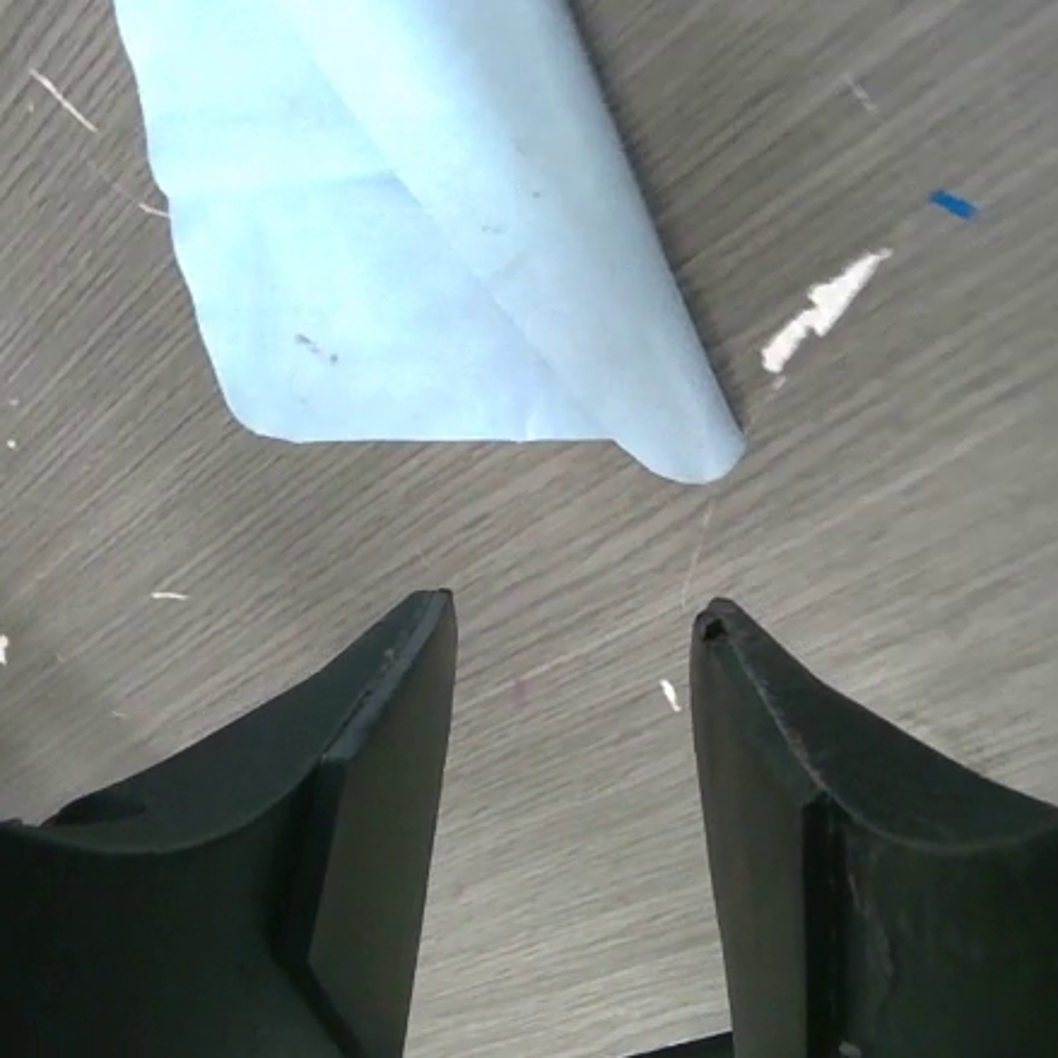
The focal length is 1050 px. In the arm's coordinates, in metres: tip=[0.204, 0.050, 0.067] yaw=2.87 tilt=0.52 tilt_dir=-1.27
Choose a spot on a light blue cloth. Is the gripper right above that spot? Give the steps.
Light blue cloth: pixel (415, 244)
Going straight down, the gripper lands at: (656, 464)
Error right in the picture ≈ -0.047 m
Error up in the picture ≈ 0.039 m
Picture right, in the arm's axes = (cos(yaw), sin(yaw)) = (cos(2.87), sin(2.87)) = (-0.963, 0.268)
Picture up, in the arm's axes = (-sin(yaw), cos(yaw)) = (-0.268, -0.963)
Move = error right · picture right + error up · picture up = -0.047 · (-0.963, 0.268) + 0.039 · (-0.268, -0.963) = (0.035, -0.050) m
Goal = tip + move = (0.204, 0.050) + (0.035, -0.050) = (0.239, 0.000) m
Distance to move = √(0.035² + (-0.050)²) = 0.061 m
Lined up (within 0.02 m)? 0.061 ≥ 0.02, so no
